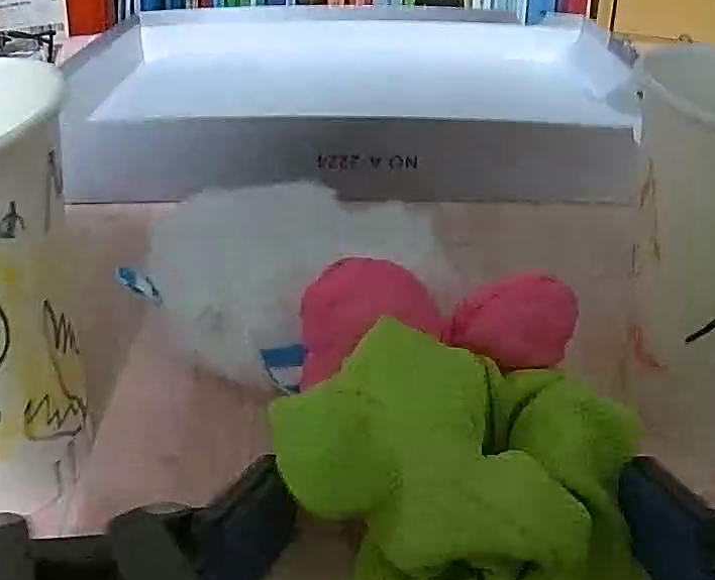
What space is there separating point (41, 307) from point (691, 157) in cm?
13.6

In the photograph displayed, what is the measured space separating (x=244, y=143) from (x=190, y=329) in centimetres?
10.8

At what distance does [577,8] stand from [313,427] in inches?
20.19

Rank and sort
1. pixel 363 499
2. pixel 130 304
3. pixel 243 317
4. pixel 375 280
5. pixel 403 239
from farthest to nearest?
pixel 130 304
pixel 403 239
pixel 243 317
pixel 375 280
pixel 363 499

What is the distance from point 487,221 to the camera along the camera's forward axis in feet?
0.903

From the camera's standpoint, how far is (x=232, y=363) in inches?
7.25

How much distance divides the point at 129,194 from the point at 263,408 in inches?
5.11

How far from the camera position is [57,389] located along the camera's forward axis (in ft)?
0.518

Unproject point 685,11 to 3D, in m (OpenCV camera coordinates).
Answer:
(0.254, -0.223, 0.527)

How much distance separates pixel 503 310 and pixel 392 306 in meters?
0.027

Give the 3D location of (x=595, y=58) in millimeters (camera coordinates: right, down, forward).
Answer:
(141, -142, 427)

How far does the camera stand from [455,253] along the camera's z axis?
25.6cm

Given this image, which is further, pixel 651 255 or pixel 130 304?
pixel 130 304

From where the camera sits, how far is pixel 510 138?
27.4 centimetres

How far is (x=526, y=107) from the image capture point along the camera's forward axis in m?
0.393

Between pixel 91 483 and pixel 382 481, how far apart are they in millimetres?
85

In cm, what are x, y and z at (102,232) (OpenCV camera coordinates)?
(-9.5, -2.1, 26.8)

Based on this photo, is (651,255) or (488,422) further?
(651,255)

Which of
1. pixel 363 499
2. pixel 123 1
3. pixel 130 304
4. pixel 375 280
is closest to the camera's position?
pixel 363 499

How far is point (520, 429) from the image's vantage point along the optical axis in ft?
0.443

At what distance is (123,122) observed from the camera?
10.52 inches

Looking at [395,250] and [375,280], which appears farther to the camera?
[395,250]

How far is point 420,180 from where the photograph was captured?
0.283 m
